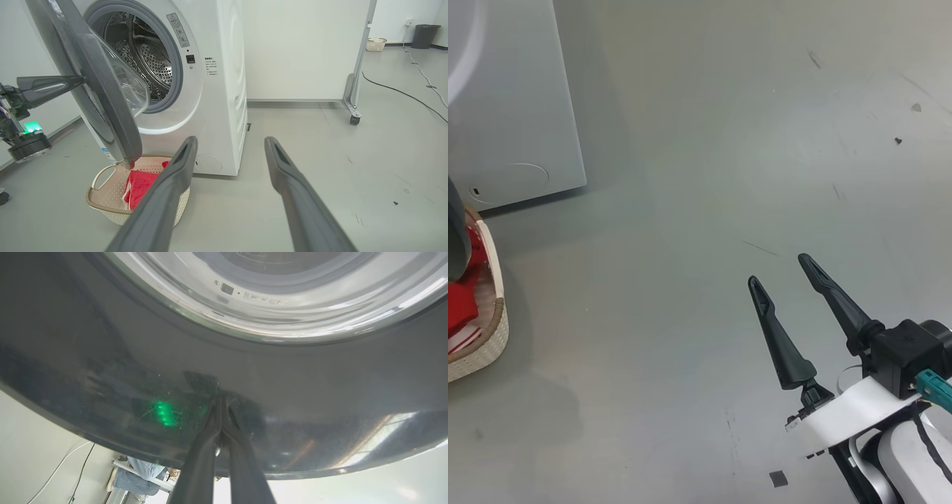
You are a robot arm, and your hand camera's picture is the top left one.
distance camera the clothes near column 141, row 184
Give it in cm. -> 52.7 cm
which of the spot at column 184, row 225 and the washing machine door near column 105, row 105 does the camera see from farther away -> The spot at column 184, row 225
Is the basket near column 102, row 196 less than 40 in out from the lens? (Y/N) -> Y
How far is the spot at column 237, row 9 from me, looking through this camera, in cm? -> 55.0 cm
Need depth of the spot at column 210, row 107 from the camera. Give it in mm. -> 485 mm
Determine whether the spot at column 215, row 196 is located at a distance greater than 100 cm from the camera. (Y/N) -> N
